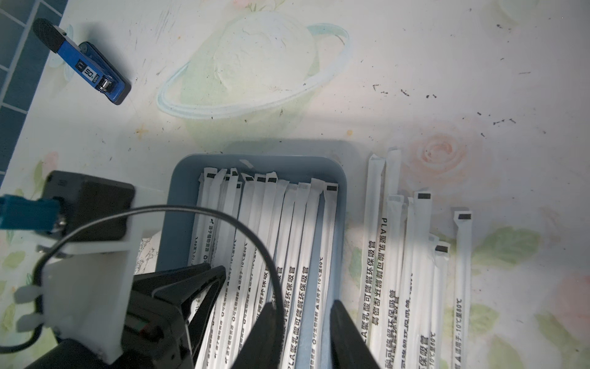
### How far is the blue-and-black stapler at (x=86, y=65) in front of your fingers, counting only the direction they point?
0.276 meters

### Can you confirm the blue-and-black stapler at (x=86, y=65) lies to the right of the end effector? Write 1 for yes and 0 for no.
0

